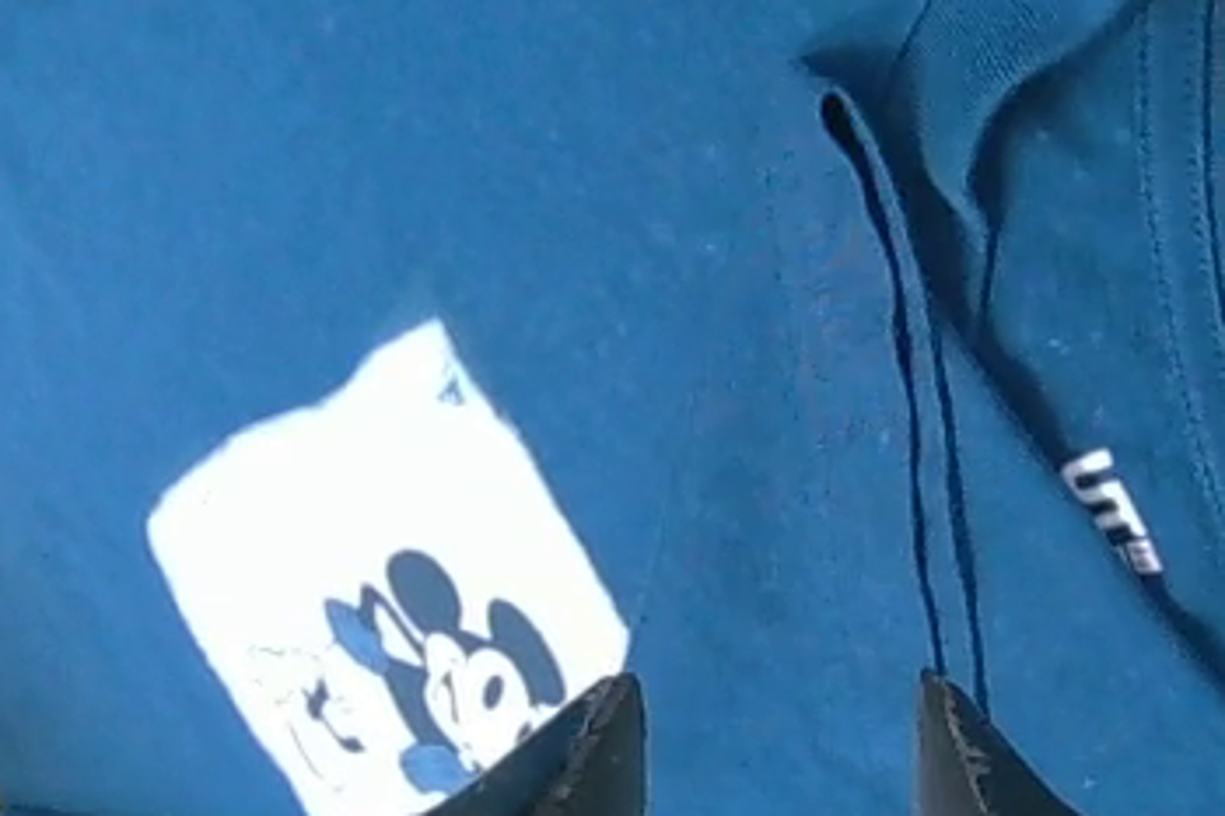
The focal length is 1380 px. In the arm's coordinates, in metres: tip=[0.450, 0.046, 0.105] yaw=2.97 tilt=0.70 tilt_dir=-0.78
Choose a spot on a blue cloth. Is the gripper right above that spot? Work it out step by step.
Blue cloth: at (540, 197)
Going straight down, the gripper lands at: (1115, 436)
Gap right in the picture: about -0.116 m
Gap up in the picture: about 0.021 m
Picture right, in the arm's axes = (cos(yaw), sin(yaw)) = (cos(2.97), sin(2.97)) = (-0.985, 0.171)
Picture up, in the arm's axes = (-sin(yaw), cos(yaw)) = (-0.171, -0.985)
Move = gap right * picture right + gap up * picture up = -0.116 * (-0.985, 0.171) + 0.021 * (-0.171, -0.985) = (0.111, -0.041) m
Goal = tip + move = (0.450, 0.046) + (0.111, -0.041) = (0.561, 0.005) m
Distance to move = sqrt(0.111^2 + (-0.041)^2) = 0.118 m
Lined up (within 0.02 m)? 0.118 >= 0.02, so no
